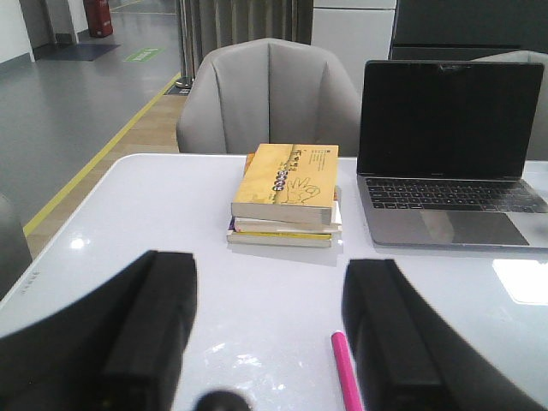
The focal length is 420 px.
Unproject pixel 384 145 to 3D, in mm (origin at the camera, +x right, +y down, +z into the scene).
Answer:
(199, -75, 768)

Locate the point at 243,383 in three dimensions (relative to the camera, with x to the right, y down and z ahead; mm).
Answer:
(-31, 196, 422)

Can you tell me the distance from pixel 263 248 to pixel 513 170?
497 millimetres

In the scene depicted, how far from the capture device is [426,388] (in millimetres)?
69

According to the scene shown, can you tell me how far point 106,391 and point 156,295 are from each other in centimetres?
2.3

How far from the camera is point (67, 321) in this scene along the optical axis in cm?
7.6

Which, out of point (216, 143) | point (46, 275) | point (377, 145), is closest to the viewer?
point (46, 275)

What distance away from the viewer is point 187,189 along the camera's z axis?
0.753m

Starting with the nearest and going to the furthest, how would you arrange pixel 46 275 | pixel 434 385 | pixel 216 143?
pixel 434 385
pixel 46 275
pixel 216 143

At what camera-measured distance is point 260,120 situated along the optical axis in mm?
1123

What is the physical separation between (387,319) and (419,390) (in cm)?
1.7

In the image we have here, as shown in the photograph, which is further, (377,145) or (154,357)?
(377,145)

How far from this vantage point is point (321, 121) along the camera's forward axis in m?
1.093

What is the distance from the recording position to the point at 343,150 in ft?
3.437

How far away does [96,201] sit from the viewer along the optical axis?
71.6 cm

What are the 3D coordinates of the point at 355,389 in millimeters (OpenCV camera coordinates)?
(77, 193, 404)

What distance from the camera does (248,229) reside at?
61.3 centimetres

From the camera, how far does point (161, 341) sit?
3.15 inches

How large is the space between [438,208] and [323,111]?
48.3 cm

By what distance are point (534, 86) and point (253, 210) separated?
532 mm

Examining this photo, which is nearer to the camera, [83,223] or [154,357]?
[154,357]

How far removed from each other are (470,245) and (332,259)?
0.658 feet

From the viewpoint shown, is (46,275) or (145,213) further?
(145,213)
